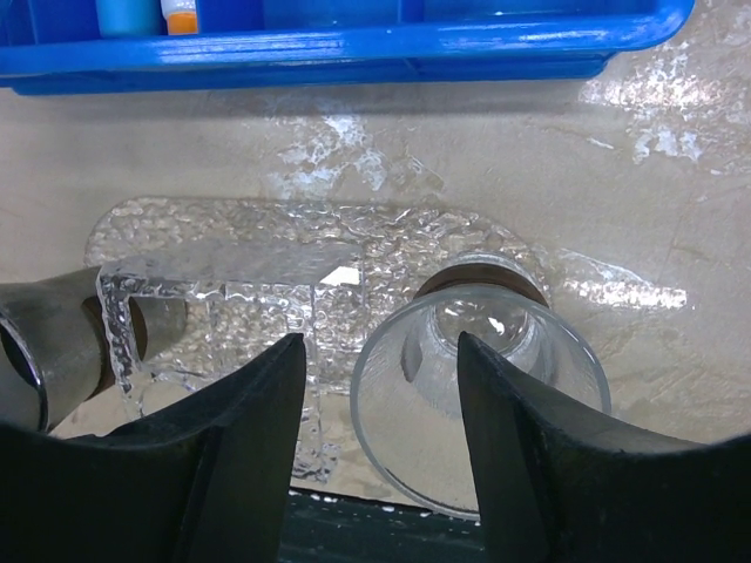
Q: What distance along the pointing axis separates the jaws from the orange cap at (181, 22)? (in millimeters) Roughly is fine.
A: 150 millimeters
Q: The orange cap at (181, 22) right of the gripper?
A: no
Q: How far does the arm still need to advance before the fingertips are even with the blue divided bin at (251, 41)? (in millimeters) Roughly is fine.
A: 86 millimeters
